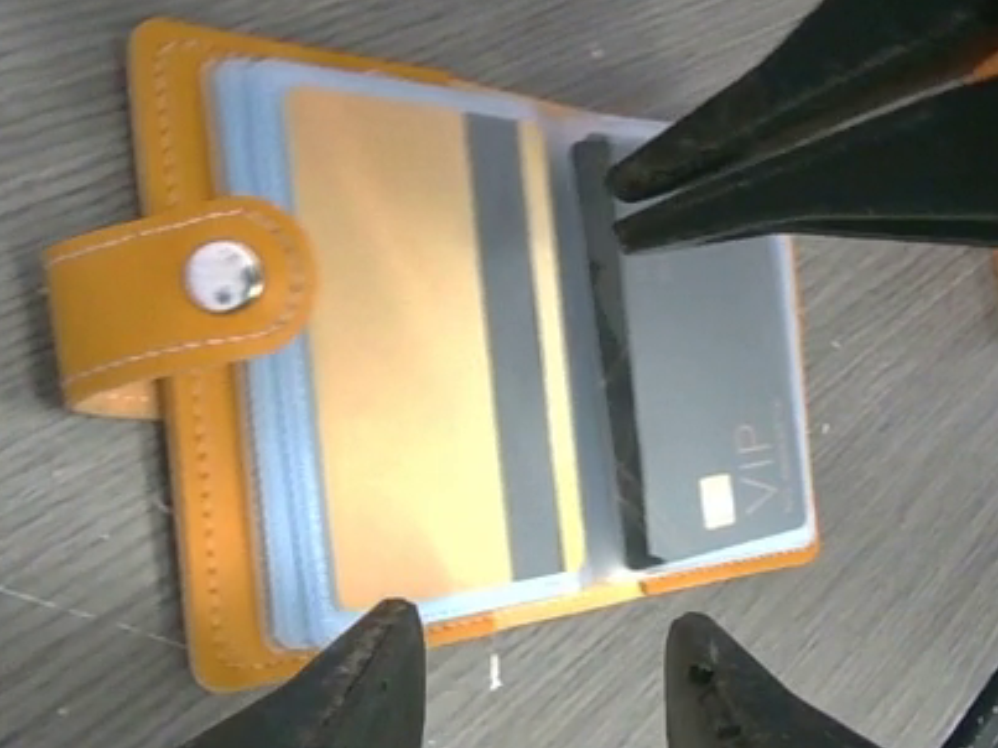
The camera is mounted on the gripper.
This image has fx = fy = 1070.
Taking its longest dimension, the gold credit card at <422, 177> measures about 85 mm.
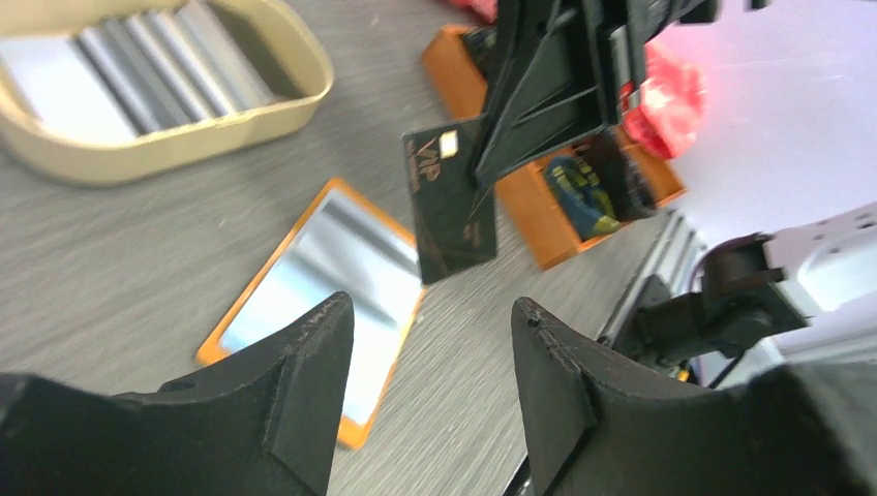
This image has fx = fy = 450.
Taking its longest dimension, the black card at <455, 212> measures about 77 mm.
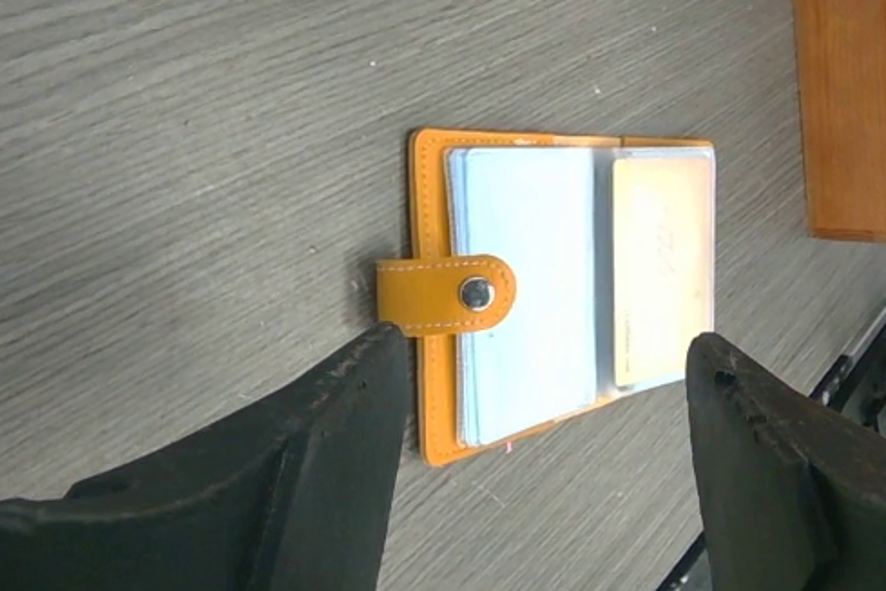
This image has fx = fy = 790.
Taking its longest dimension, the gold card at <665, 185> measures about 90 mm.
